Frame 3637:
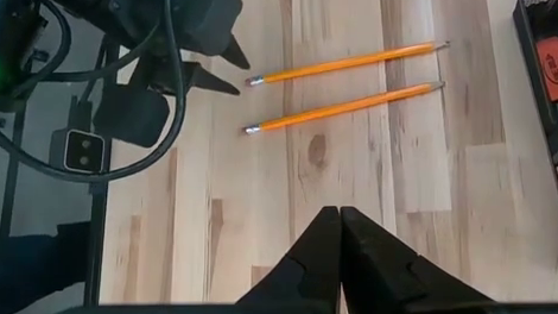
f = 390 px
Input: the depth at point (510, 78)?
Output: about 0.285 m
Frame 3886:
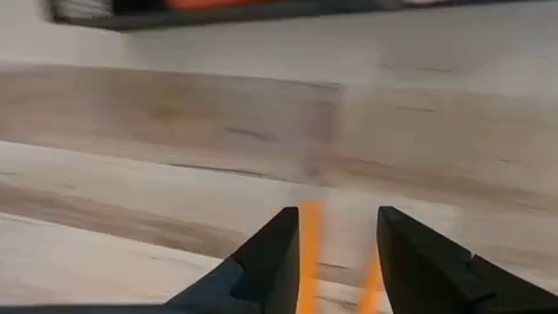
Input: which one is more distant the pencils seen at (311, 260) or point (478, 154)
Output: the pencils seen at (311, 260)
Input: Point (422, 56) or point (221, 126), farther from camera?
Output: point (221, 126)
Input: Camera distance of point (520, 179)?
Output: about 0.135 m
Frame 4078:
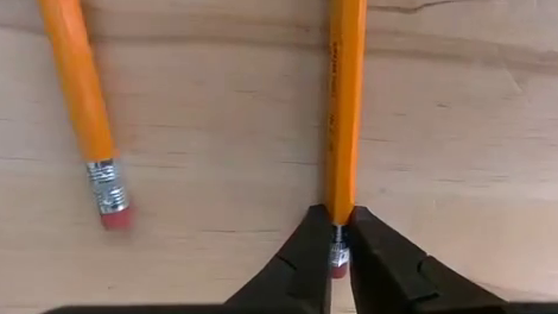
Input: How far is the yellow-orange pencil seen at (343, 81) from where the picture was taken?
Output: about 0.086 m
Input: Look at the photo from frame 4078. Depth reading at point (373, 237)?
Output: about 0.082 m
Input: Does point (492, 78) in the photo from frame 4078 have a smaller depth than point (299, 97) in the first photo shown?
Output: yep
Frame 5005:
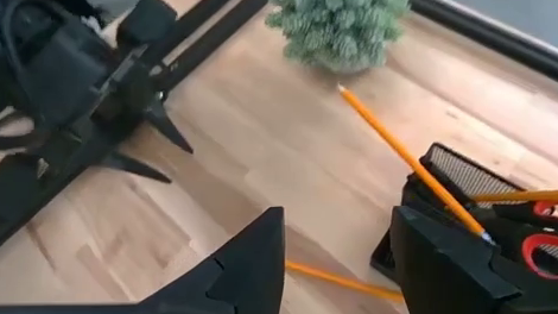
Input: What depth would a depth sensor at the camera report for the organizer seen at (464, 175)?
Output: about 0.306 m
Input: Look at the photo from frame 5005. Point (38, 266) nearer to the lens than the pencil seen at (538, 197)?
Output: nope
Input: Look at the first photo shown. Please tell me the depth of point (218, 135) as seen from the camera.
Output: about 0.390 m
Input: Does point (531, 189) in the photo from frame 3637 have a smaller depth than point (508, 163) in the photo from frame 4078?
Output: nope
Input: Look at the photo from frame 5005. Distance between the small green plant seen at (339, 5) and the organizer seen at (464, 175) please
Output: about 0.204 m
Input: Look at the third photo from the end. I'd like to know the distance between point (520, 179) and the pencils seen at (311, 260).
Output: about 0.092 m
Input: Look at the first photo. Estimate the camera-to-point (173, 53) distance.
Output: about 0.241 m
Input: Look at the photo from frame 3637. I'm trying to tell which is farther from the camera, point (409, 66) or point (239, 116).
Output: point (239, 116)
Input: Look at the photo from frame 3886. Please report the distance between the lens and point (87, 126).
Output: about 0.201 m
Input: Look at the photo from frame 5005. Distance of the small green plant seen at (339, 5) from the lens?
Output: about 0.379 m
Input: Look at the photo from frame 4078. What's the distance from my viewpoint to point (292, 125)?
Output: about 0.095 m
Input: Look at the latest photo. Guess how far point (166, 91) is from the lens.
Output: about 0.522 m
